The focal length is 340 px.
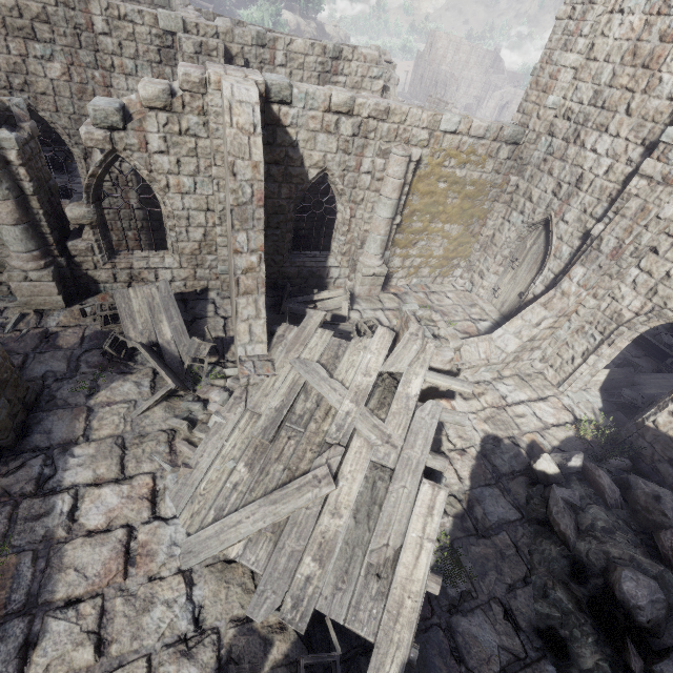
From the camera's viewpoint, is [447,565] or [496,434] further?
[496,434]

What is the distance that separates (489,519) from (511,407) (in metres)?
3.73

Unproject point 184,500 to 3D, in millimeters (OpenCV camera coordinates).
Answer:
(-2946, 3170, 6523)

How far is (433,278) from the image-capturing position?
47.2 feet

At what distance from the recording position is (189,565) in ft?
19.1

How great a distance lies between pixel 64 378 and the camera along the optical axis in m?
8.05

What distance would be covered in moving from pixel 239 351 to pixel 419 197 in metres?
7.97

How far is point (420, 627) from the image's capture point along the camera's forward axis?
580 centimetres

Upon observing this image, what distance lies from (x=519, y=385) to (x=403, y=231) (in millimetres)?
6553

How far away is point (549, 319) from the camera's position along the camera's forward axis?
10039mm

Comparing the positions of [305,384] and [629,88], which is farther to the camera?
[629,88]

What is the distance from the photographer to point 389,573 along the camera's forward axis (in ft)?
17.8

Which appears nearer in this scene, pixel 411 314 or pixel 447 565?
pixel 447 565

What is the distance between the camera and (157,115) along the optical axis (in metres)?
7.90

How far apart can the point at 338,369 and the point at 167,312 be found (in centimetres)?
513

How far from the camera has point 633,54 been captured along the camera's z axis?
28.0 feet

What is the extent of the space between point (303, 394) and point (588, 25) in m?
12.5

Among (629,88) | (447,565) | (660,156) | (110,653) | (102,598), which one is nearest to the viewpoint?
(110,653)

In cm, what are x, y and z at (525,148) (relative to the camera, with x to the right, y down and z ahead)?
(633, -630, 1129)

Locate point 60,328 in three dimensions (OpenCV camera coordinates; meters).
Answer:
(-7.47, -0.21, 9.11)

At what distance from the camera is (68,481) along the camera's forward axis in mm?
6461

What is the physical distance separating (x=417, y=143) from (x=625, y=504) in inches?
423

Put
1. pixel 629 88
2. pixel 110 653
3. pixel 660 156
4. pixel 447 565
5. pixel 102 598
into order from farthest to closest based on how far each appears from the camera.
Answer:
pixel 629 88 → pixel 660 156 → pixel 447 565 → pixel 102 598 → pixel 110 653
